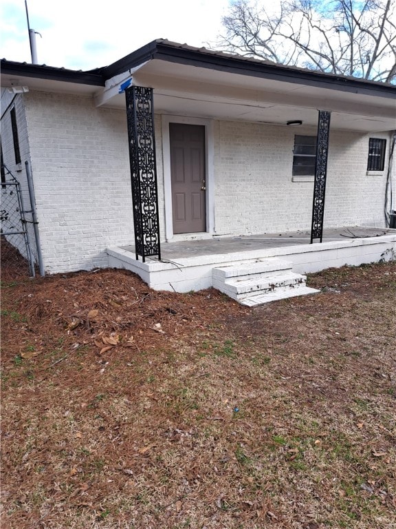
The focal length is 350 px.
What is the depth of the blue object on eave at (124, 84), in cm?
468.6
